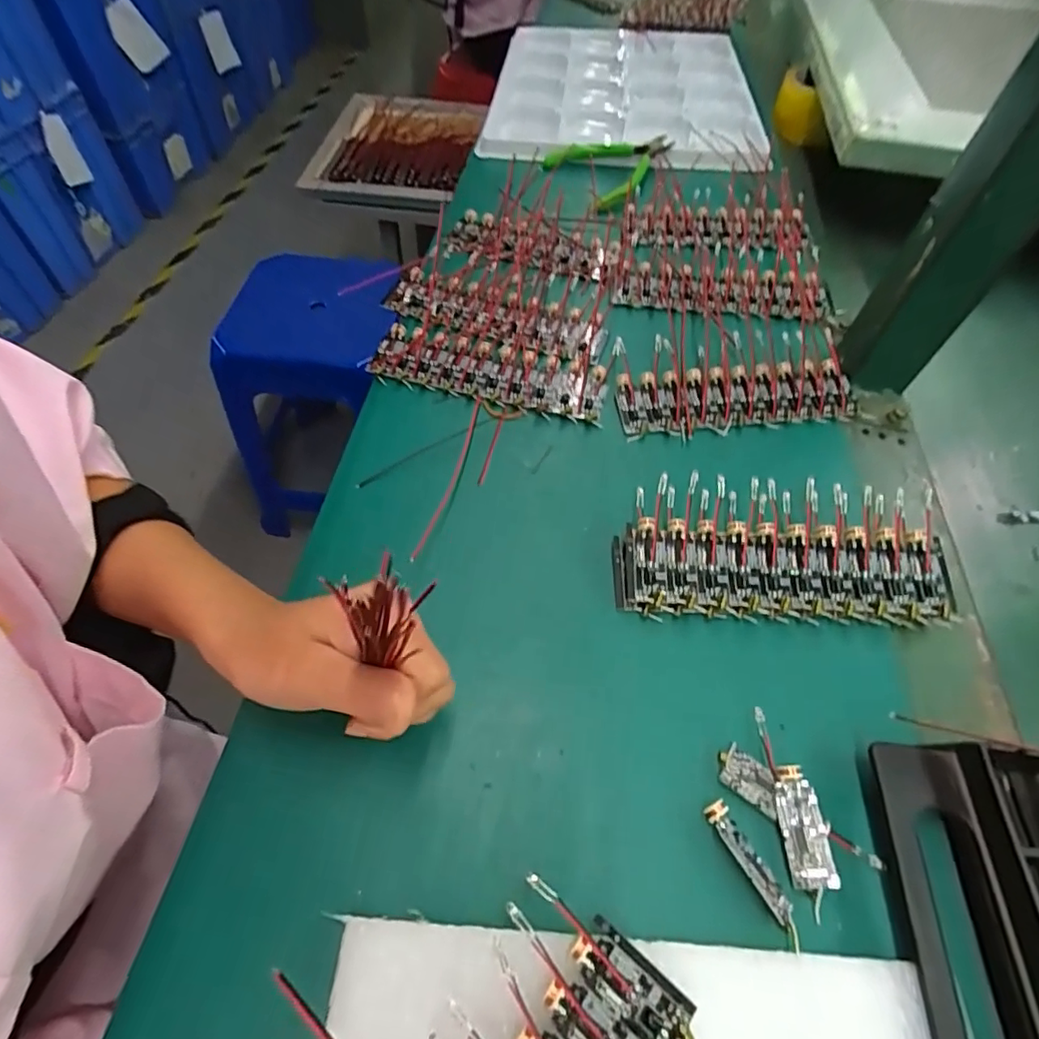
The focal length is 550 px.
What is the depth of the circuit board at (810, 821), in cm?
22.2
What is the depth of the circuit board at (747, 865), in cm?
21.7
